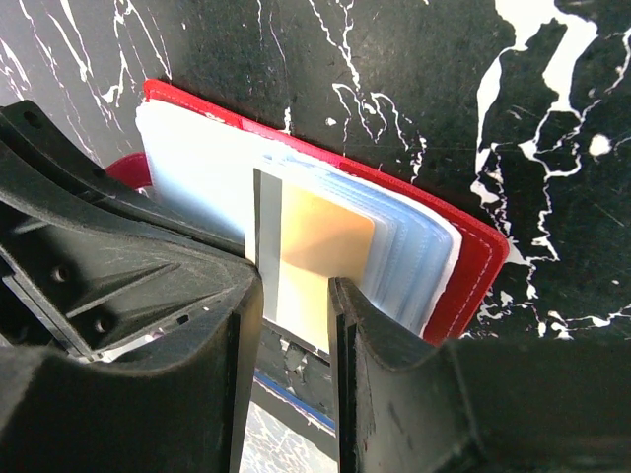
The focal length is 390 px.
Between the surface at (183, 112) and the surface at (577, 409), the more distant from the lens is the surface at (183, 112).
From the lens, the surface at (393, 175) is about 12.1 cm away.
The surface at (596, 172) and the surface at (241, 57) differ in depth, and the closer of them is the surface at (596, 172).
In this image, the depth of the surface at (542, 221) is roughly 10.1 cm.
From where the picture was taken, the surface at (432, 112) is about 10.3 cm away.
